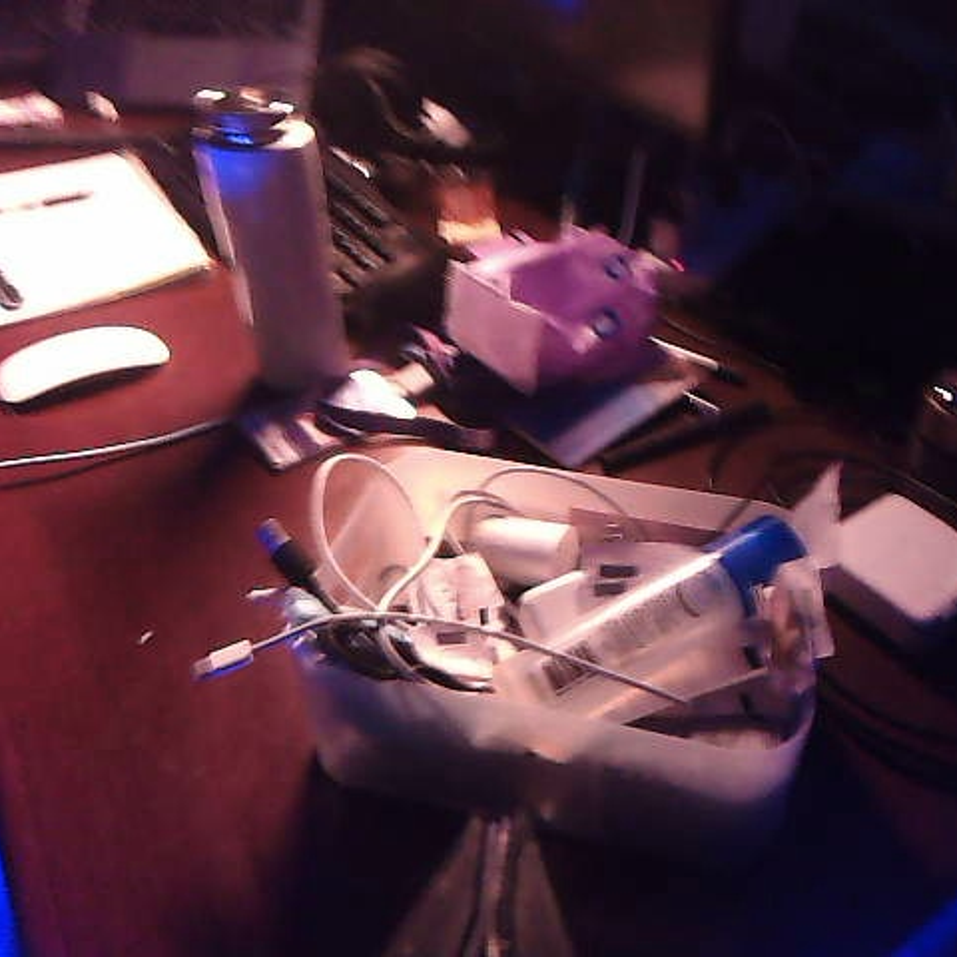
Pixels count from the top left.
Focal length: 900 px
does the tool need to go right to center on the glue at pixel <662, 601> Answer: yes
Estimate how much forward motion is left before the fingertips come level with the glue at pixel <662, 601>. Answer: around 9.7 in
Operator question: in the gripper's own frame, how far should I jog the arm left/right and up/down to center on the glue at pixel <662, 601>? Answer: right: 1.5 in and down: 6.7 in
